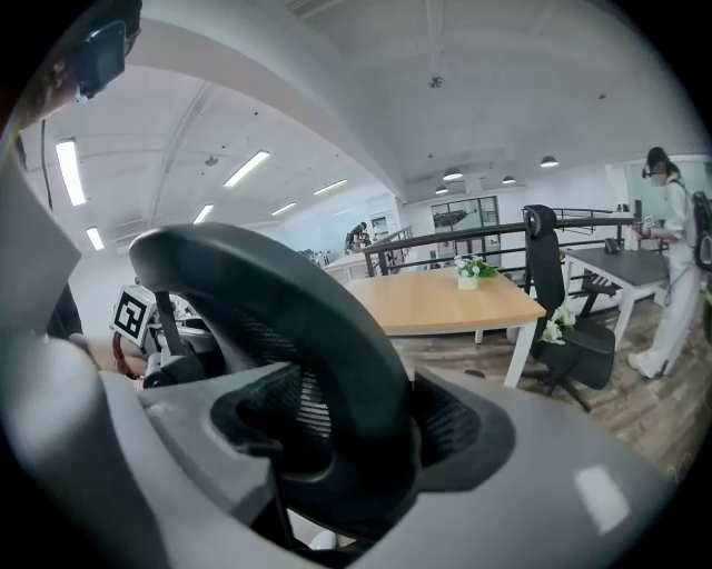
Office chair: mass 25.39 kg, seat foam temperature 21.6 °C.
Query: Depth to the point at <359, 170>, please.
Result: The point at <359, 170> sits about 505 centimeters away.
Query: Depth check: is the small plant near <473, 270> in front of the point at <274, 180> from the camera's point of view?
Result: yep
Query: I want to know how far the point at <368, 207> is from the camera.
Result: Roughly 555 centimeters from the viewpoint.
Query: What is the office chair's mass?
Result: 25.39 kg
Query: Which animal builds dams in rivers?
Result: The beaver
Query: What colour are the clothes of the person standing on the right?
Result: The person's clothes are white.
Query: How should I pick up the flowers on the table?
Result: Gently, by the pot or base
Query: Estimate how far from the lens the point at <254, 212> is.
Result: Looks like 536 centimeters.
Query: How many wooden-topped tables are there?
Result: One
